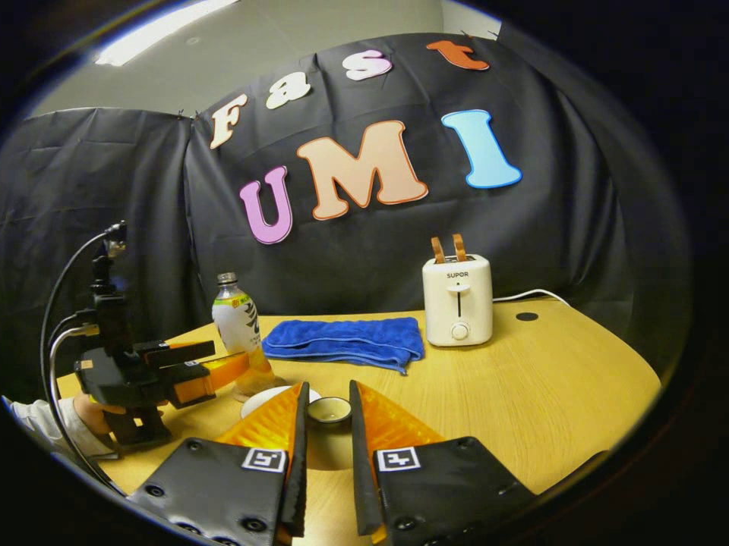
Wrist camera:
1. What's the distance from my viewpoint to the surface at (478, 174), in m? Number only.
0.612
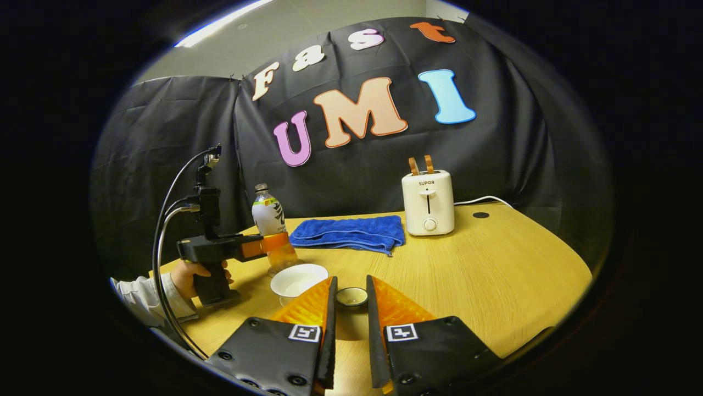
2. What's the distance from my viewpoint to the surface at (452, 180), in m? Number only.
0.599
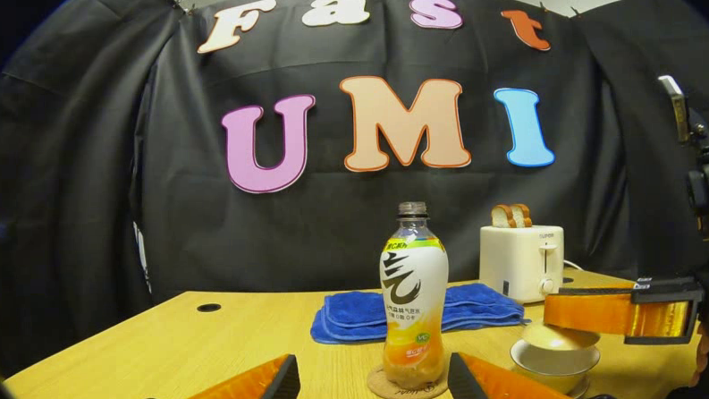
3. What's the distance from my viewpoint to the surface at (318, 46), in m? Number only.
0.783
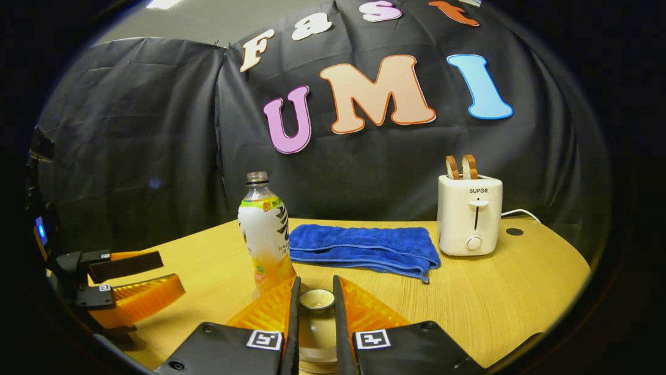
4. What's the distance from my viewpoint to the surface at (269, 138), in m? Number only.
1.007
